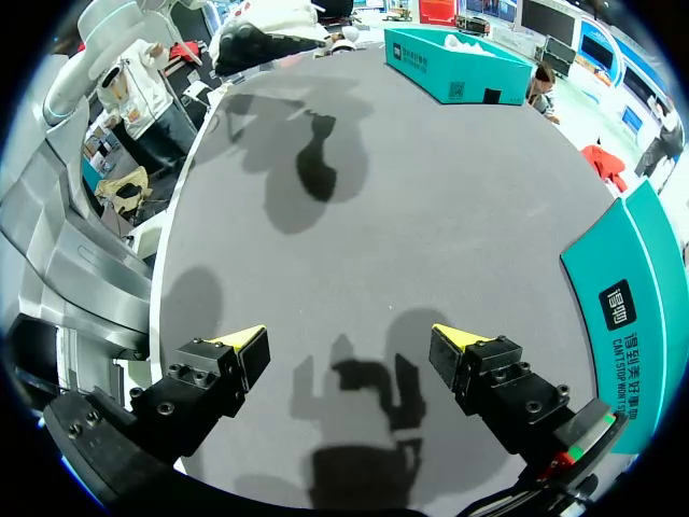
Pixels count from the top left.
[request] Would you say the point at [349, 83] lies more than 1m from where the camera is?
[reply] no
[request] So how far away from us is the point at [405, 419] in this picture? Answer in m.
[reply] 0.178m
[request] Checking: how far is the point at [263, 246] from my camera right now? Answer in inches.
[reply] 11.6in
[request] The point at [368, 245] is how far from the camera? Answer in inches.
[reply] 10.8in
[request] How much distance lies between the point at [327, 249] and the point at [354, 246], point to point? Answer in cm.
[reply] 3.3cm
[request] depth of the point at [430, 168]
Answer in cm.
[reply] 32.1cm
